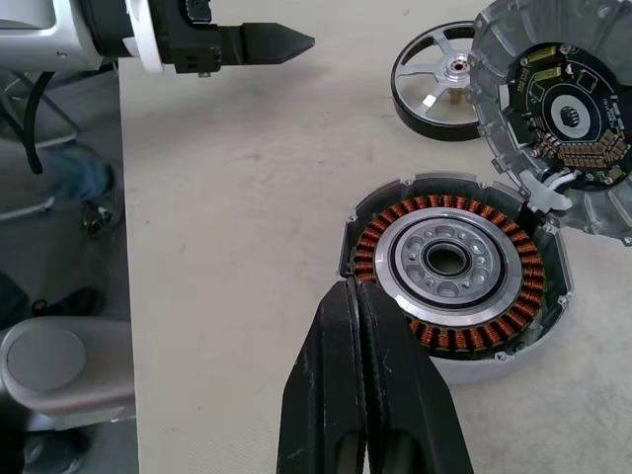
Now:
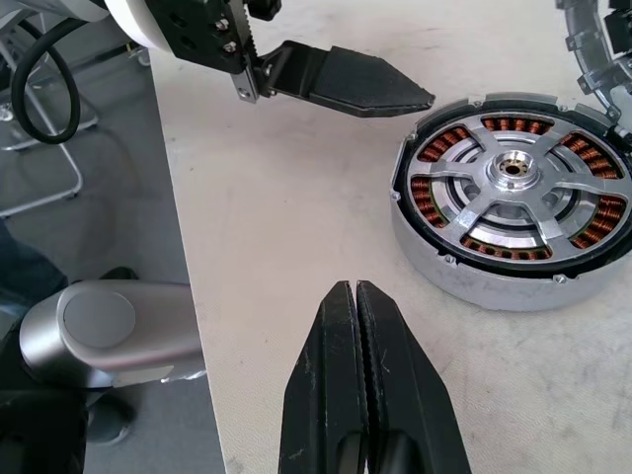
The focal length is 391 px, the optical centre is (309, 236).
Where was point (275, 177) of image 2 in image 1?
[226, 235]
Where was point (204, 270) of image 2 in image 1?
[147, 328]
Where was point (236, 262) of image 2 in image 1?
[179, 322]
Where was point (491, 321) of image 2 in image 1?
hidden
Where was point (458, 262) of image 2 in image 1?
hidden
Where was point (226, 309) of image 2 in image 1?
[164, 372]
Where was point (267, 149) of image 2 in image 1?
[221, 205]
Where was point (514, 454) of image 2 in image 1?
out of view
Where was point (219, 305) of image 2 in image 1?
[157, 367]
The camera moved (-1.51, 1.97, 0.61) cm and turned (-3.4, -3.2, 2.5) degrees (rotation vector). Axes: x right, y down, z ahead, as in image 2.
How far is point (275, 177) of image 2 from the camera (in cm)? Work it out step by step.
Same point in image 1: (226, 235)
Lens distortion: small
Corrected for the turn = (226, 235) rotated by (3.4, 3.2, -2.5) degrees = (248, 215)
Disparity in y = 215 − 177 = 38 px
Pixels from centre = 215 − 236 = -21 px
Depth = (focal length × move down − pixels from centre × move ahead) ÷ disparity = (391 × 1.97 − (-21) × 0.61) ÷ 38 = (770.27 − (-12.81)) ÷ 38 = 783.08 ÷ 38 = 20.6 cm
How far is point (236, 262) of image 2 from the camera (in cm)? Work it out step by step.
Same point in image 1: (179, 322)
Lens distortion: small
Corrected for the turn = (179, 322) rotated by (3.4, 3.2, -2.5) degrees = (207, 302)
Disparity in y = 302 − 262 = 40 px
Pixels from centre = 302 − 236 = 66 px
Depth = (focal length × move down − pixels from centre × move ahead) ÷ disparity = (391 × 1.97 − 66 × 0.61) ÷ 40 = (770.27 − 40.26) ÷ 40 = 730.01 ÷ 40 = 18.3 cm
